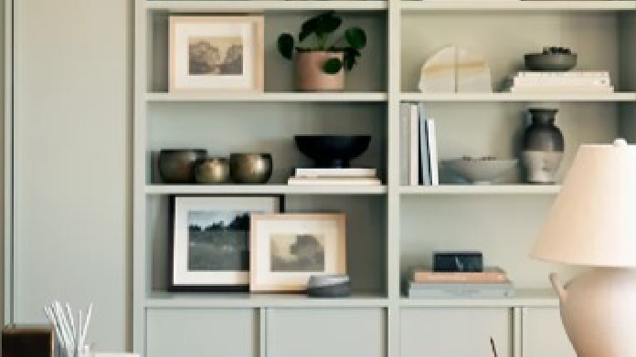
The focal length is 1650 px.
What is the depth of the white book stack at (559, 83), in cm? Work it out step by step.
Edge pixels: (506, 85), (612, 83)
Real size ≈ 36.5 cm
Size in the image = sqrt((612 - 506)^2 + (85 - 83)^2) = 106 px
Depth = focal length * real size / size in the image = 1650 * 36.5 / 106 = 568.2 cm
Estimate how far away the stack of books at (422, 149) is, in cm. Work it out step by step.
Edge pixels: (418, 103), (420, 186)
Real size ≈ 28.5 cm
Size in the image = sqrt((420 - 418)^2 + (186 - 103)^2) = 83 px
Depth = focal length * real size / size in the image = 1650 * 28.5 / 83 = 566.6 cm
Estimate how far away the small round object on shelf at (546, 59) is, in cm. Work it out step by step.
Edge pixels: (522, 59), (577, 59)
Real size ≈ 18.7 cm
Size in the image = 577 - 522 = 55 px
Depth = focal length * real size / size in the image = 1650 * 18.7 / 55 = 561.0 cm
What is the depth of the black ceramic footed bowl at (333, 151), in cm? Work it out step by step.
Edge pixels: (294, 145), (370, 144)
Real size ≈ 26.3 cm
Size in the image = sqrt((370 - 294)^2 + (145 - 144)^2) = 76 px
Depth = focal length * real size / size in the image = 1650 * 26.3 / 76 = 571.0 cm
